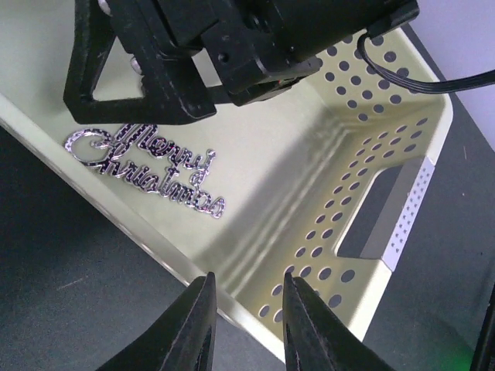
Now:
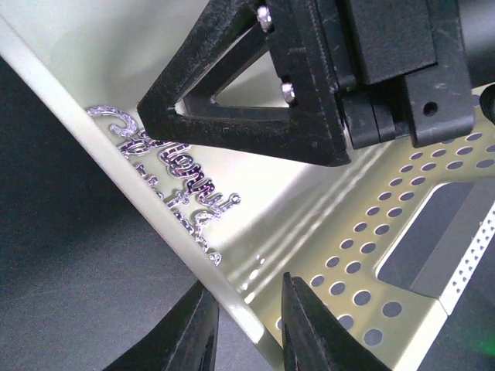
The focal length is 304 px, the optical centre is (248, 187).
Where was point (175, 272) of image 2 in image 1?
[101, 341]
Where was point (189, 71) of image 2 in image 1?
moved
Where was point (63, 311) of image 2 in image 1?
out of view
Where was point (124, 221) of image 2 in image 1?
[41, 296]
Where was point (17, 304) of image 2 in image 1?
out of view
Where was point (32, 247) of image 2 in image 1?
out of view
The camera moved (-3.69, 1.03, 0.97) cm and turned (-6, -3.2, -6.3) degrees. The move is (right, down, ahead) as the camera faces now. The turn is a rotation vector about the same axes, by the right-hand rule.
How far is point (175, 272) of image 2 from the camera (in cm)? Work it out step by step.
Match in image 1: (101, 341)
Lens distortion: small
Corrected for the turn = (101, 341) rotated by (6, 3.2, 6.3) degrees = (114, 285)
Disparity in x = 114 - 175 = -61 px
Pixels from centre = 114 - 248 = -134 px
Depth = (focal length * move right - pixels from centre * move ahead) / disparity = (304 * (-3.69) - (-134) * 0.97) / (-61) = (-1121.76 - (-129.98)) / (-61) = -991.78 / (-61) = 16.3 cm
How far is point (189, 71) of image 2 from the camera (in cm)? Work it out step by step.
Match in image 1: it moved, so can't triangulate
Estimated depth: about 10.1 cm
